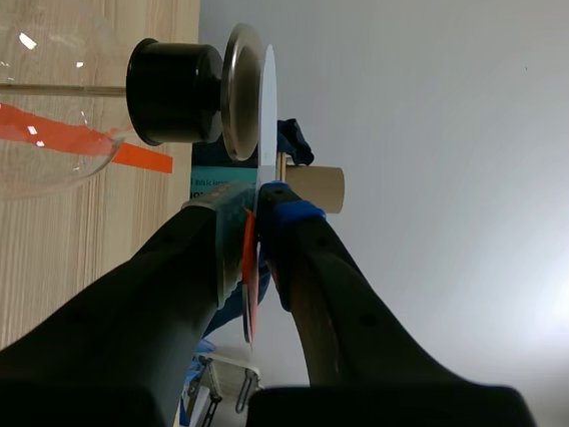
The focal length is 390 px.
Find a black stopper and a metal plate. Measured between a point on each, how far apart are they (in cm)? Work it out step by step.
Black stopper: at (172, 92), depth ~ 13.1 cm
Metal plate: at (239, 79), depth ~ 12.8 cm
Gap in the image plane ~ 2.3 cm
Depth gap = 13.1 - 12.8 = 0.3 cm
Distance = sqrt(gap in the image plane**2 + depth gap**2) = sqrt(2.3**2 + 0.3**2) = 2.3 cm
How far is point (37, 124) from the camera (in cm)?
24.2
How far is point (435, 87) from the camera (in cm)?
102.3
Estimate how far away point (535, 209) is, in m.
1.201
